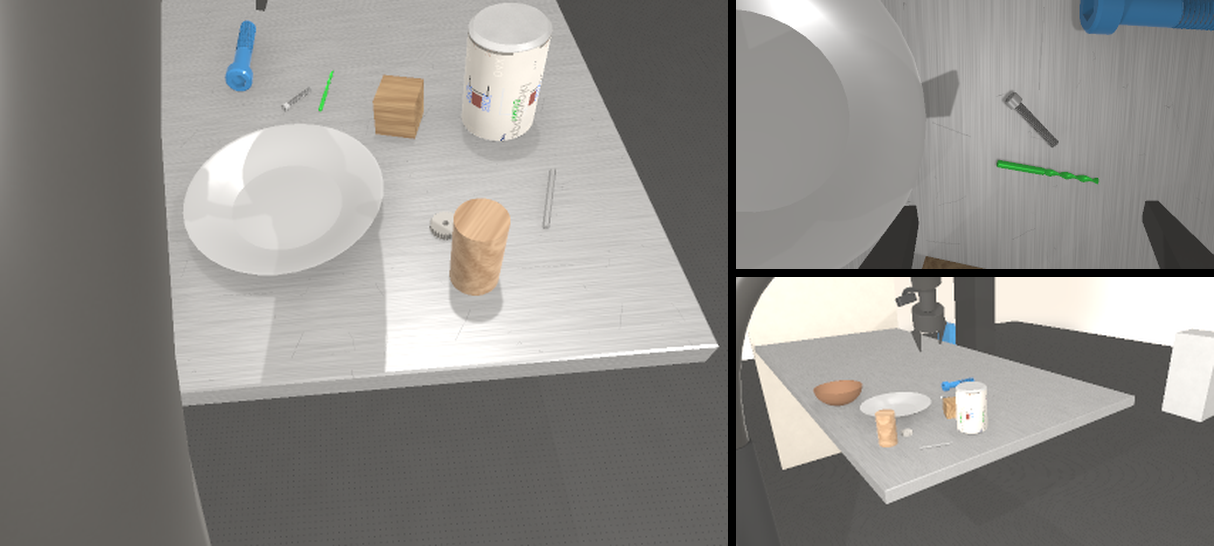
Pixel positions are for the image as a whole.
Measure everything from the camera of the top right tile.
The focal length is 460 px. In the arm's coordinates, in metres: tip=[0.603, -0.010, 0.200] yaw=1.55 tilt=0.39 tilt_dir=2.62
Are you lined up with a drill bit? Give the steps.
Drill bit: at (1043, 171)
Going straight down, the gripper lands at: (957, 118)
Offset right in the image ≈ 0.052 m
Offset up in the image ≈ -0.036 m
Image right, in the arm's axes = (cos(yaw), sin(yaw)) = (cos(1.55), sin(1.55)) = (0.021, 1.000)
Image up, in the arm's axes = (-sin(yaw), cos(yaw)) = (-1.000, 0.021)
Move = offset right × image right + offset up × image up = 0.052 × (0.021, 1.000) + (-0.036) × (-1.000, 0.021) = (0.037, 0.051) m
Goal = tip + move = (0.603, -0.010) + (0.037, 0.051) = (0.640, 0.041) m
Distance to move = √(0.037² + 0.051²) = 0.063 m
Lined up (within 0.02 m)? 0.063 ≥ 0.02, so no
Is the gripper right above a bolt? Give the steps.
Bolt: at (1029, 119)
Going straight down, the gripper lands at: (957, 118)
Offset right in the image ≈ 0.043 m
Offset up in the image ≈ -0.001 m
Image right, in the arm's axes = (cos(yaw), sin(yaw)) = (cos(1.55), sin(1.55)) = (0.021, 1.000)
Image up, in the arm's axes = (-sin(yaw), cos(yaw)) = (-1.000, 0.021)
Move = offset right × image right + offset up × image up = 0.043 × (0.021, 1.000) + (-0.001) × (-1.000, 0.021) = (0.002, 0.043) m
Goal = tip + move = (0.603, -0.010) + (0.002, 0.043) = (0.605, 0.033) m
Distance to move = √(0.002² + 0.043²) = 0.043 m
Lined up (within 0.02 m)? 0.043 ≥ 0.02, so no
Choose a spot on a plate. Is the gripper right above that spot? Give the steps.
Plate: at (760, 105)
Going straight down, the gripper lands at: (957, 118)
Offset right in the image ≈ -0.106 m
Offset up in the image ≈ 0.012 m
Image right, in the arm's axes = (cos(yaw), sin(yaw)) = (cos(1.55), sin(1.55)) = (0.021, 1.000)
Image up, in the arm's axes = (-sin(yaw), cos(yaw)) = (-1.000, 0.021)
Move = offset right × image right + offset up × image up = -0.106 × (0.021, 1.000) + 0.012 × (-1.000, 0.021) = (-0.014, -0.106) m
Goal = tip + move = (0.603, -0.010) + (-0.014, -0.106) = (0.589, -0.116) m
Distance to move = √((-0.014)² + (-0.106)²) = 0.107 m
Lined up (within 0.02 m)? 0.107 ≥ 0.02, so no
